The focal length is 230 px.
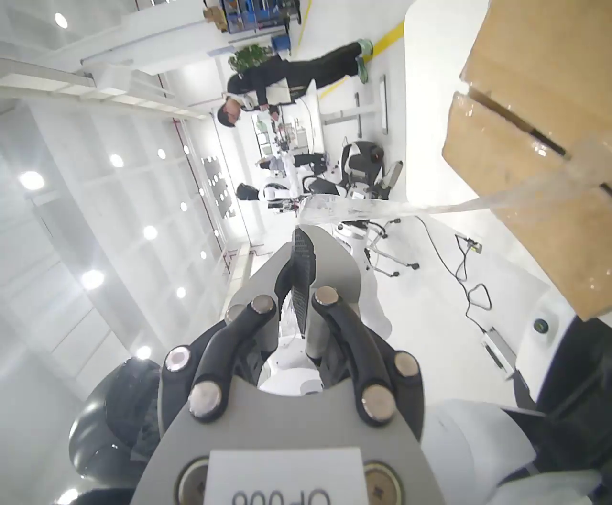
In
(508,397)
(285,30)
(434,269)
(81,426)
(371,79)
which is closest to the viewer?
(81,426)

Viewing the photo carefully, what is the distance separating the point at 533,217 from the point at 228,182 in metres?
7.88

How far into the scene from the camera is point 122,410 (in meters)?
0.31

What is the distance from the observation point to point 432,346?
1.99 m

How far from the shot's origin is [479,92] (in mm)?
258

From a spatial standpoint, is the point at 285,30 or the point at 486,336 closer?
the point at 486,336

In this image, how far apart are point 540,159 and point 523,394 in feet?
3.39

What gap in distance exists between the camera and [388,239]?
2.53 m

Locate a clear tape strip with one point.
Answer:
[407, 207]

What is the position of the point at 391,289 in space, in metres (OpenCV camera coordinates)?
(1.107, 0.545, 2.713)

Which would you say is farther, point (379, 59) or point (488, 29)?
point (379, 59)

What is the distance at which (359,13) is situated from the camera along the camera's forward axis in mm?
1992

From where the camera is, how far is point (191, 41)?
4664 mm

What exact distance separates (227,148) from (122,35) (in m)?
3.36

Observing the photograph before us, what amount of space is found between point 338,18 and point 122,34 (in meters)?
4.71

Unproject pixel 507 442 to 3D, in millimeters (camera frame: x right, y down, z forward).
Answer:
(449, 424, 429)

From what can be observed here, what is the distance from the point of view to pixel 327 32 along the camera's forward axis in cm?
292.6

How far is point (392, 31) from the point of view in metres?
1.60
